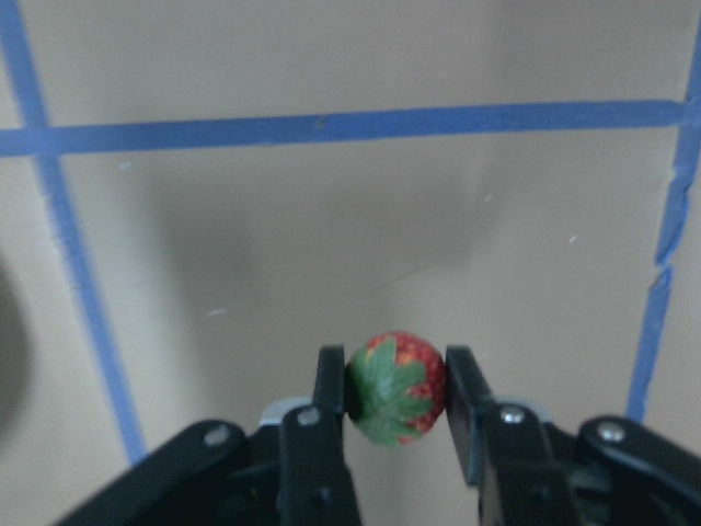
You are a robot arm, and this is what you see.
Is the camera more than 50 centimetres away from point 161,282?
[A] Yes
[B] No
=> [B]
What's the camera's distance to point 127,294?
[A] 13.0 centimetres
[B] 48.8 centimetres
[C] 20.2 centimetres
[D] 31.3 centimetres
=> [C]
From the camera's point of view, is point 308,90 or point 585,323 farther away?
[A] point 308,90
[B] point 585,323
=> [B]
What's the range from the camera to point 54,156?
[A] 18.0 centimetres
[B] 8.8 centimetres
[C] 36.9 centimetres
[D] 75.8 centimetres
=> [A]
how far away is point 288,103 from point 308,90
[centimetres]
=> 0.8 centimetres
